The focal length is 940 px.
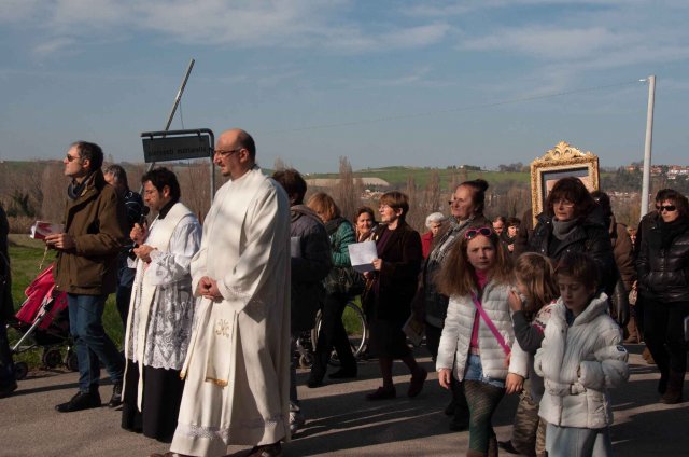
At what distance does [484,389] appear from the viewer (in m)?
5.46

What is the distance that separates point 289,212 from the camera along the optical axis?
18.9 feet

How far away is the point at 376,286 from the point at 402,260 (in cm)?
32

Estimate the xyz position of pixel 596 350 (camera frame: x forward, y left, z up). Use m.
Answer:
(4.59, -1.23, -0.60)

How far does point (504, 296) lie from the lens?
18.0ft

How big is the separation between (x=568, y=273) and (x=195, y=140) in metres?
6.73

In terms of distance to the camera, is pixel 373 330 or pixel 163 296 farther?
pixel 373 330

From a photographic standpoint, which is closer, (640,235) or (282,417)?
(282,417)

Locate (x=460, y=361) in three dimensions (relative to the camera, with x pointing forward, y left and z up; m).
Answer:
(5.55, -0.68, -0.79)

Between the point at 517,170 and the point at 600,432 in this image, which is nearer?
the point at 600,432

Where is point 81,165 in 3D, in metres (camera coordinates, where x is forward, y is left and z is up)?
(7.46, 2.09, 0.50)

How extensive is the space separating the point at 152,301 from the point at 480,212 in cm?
246

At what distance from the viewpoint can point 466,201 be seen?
6891 millimetres

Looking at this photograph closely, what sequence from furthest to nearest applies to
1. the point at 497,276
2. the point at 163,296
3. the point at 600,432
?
the point at 163,296 → the point at 497,276 → the point at 600,432

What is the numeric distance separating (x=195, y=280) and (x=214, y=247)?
0.89ft

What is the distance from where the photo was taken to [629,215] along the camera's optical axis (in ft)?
120

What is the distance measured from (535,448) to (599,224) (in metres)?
1.65

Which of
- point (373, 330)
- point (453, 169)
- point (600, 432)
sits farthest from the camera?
point (453, 169)

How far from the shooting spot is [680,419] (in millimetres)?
7516

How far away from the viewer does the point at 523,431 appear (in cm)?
631

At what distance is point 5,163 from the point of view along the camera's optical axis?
6900cm

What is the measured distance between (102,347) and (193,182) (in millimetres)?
35548

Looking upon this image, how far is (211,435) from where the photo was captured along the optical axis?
18.2 feet
